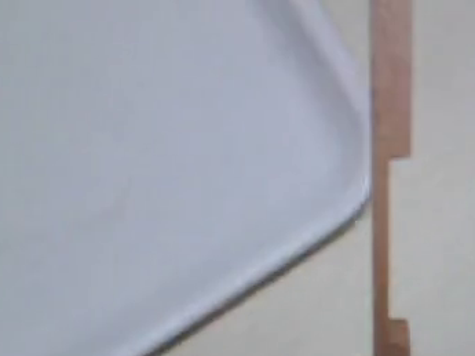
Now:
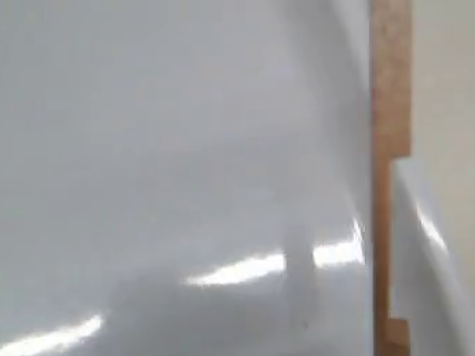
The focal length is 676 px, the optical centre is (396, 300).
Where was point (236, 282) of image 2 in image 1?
out of view
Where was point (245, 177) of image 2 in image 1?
out of view
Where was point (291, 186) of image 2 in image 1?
out of view
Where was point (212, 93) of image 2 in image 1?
out of view
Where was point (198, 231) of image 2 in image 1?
out of view
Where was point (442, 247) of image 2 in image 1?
out of view
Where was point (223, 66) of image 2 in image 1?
out of view
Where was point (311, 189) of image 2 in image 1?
out of view
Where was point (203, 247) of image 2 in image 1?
out of view
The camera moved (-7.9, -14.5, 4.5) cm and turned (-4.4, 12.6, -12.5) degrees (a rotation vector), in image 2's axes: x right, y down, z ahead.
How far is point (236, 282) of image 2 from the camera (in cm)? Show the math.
Match in image 1: out of view, so can't triangulate
Depth by eye ≈ 16.3 cm
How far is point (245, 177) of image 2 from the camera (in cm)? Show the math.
Match in image 1: out of view, so can't triangulate
Depth by eye ≈ 16.4 cm
